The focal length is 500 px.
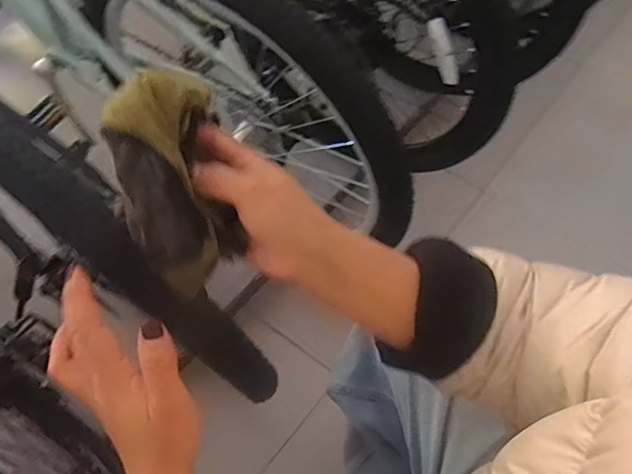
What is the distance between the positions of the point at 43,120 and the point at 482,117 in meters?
0.820

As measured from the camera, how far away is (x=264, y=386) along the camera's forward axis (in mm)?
592

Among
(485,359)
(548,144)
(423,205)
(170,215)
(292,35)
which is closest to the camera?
(170,215)

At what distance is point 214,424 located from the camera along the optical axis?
2.802ft

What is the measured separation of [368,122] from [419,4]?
0.597m

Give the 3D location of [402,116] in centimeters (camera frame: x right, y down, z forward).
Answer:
(16.4, -22.9, 102.0)

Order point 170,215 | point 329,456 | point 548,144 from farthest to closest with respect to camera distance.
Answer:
point 548,144 > point 329,456 > point 170,215

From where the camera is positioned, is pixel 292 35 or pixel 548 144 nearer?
pixel 292 35

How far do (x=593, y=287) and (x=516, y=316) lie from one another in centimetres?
5.6

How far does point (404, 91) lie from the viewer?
38.86 inches

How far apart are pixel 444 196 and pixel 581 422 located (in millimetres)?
1089

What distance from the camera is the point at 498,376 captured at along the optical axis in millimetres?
383

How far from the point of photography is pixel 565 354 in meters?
0.334

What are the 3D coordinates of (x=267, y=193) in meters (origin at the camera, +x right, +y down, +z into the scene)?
(-0.034, -0.028, 0.346)

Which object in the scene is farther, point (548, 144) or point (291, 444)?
point (548, 144)

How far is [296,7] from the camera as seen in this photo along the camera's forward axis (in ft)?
1.826

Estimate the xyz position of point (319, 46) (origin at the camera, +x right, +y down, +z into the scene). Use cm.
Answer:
(0.2, -20.5, 57.8)

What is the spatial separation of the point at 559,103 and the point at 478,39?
105.7cm

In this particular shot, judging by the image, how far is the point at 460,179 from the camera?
1273mm

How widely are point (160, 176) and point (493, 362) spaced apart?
0.912 ft

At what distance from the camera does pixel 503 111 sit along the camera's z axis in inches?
35.01

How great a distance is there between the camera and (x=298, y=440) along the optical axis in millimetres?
873

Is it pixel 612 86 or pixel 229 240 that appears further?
pixel 612 86
